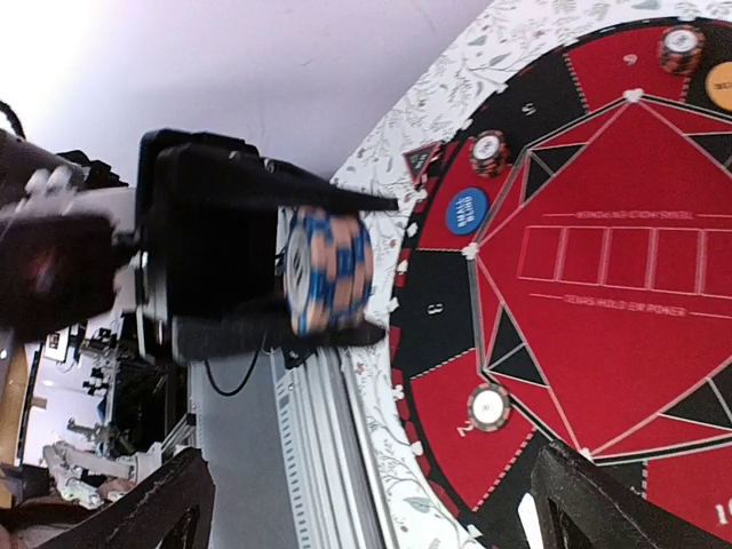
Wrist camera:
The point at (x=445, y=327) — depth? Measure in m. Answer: 0.349 m or so.
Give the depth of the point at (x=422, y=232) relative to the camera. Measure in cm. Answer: It's 40.8 cm away.
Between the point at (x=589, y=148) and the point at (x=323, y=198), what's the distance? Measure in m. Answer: Close to 0.266 m.
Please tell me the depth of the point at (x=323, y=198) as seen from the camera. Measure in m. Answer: Somewhere near 0.122 m.
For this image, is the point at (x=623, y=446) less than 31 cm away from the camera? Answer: yep
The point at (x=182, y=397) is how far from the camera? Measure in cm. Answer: 340.0 cm, roughly.
